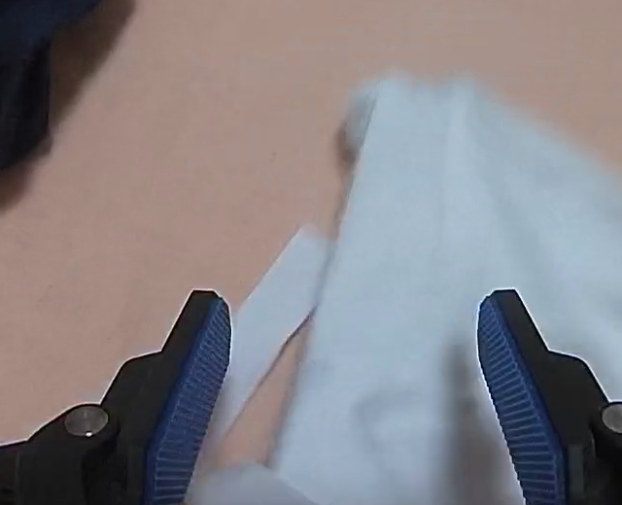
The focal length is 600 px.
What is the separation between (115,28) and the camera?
0.638 ft

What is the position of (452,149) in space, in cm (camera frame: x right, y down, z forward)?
(4.2, -3.0, 17.5)

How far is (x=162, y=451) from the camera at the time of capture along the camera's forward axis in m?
0.08

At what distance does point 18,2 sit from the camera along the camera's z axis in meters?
0.15

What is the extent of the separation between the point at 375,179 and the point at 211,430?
0.08 meters

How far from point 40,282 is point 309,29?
0.448ft

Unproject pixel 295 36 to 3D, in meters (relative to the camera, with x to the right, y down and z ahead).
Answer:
(-0.006, -0.081, 0.216)

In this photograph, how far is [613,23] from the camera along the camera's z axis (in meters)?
0.29

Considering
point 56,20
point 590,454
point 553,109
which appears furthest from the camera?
point 553,109

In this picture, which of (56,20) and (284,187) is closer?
(56,20)

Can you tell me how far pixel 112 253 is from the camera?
16.4cm

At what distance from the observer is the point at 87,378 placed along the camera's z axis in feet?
0.49

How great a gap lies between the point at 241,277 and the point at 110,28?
0.10 m

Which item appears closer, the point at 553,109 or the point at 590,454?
the point at 590,454

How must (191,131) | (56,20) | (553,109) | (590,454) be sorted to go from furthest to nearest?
(553,109) → (191,131) → (56,20) → (590,454)

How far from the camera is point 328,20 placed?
8.83 inches

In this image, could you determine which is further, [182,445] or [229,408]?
[229,408]

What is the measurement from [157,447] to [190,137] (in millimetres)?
124

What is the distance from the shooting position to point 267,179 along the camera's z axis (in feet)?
0.62

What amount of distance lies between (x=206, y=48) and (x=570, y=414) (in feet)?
0.56

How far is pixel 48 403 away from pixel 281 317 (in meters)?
0.07

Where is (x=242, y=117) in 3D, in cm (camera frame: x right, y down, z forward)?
(-2.3, -4.4, 19.5)

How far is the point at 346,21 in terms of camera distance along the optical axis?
8.94 inches
